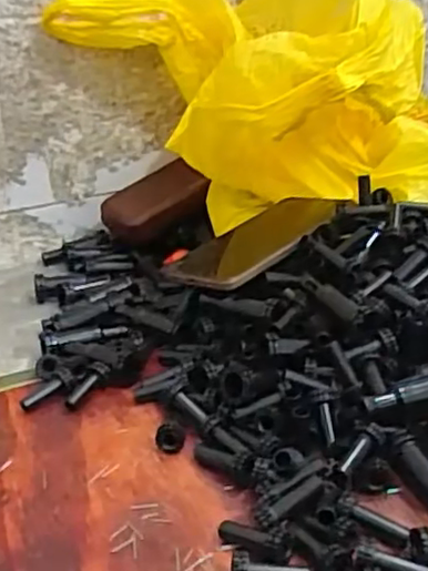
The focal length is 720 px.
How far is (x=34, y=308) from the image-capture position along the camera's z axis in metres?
0.636

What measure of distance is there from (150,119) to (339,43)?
0.934ft

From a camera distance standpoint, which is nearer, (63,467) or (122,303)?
(63,467)

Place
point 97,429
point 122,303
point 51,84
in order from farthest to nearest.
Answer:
point 51,84, point 122,303, point 97,429

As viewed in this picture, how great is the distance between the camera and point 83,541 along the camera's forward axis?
379 millimetres

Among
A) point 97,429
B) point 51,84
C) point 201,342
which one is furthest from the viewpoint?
point 51,84

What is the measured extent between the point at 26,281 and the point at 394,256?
35.4cm

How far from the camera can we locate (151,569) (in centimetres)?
35.9

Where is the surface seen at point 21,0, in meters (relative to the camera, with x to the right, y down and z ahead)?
(-0.167, -0.248, 0.629)

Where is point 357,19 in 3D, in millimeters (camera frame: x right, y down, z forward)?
(94, -175, 478)

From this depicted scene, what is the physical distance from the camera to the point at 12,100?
2.166ft

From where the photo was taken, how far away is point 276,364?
0.470 meters

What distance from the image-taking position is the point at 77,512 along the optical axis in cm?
39.8

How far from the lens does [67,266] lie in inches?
27.52

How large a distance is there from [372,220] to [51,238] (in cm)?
32.9

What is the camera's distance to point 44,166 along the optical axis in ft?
2.285

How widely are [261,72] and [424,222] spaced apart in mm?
167

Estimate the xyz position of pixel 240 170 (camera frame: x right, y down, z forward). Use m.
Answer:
(0.023, -0.103, 0.649)

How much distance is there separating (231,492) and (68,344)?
0.196 metres

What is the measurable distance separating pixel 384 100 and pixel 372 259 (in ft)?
0.404

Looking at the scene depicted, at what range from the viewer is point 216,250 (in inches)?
23.88

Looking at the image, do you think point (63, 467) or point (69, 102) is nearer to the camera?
point (63, 467)
